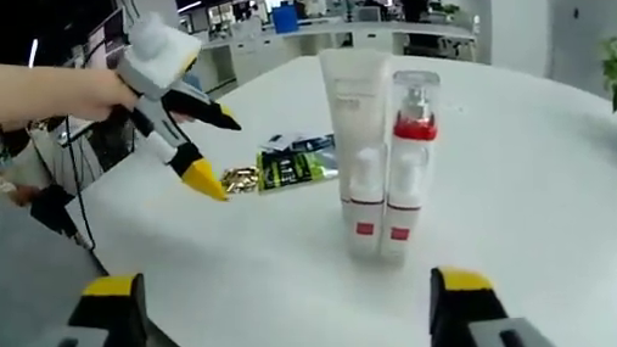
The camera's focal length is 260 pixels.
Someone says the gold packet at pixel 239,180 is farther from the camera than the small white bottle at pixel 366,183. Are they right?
yes
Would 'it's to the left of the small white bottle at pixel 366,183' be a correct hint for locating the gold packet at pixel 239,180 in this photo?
yes
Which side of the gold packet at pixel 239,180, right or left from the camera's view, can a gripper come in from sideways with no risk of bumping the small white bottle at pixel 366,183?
left
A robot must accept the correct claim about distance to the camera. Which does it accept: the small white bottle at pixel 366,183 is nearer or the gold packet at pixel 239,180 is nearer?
the small white bottle is nearer
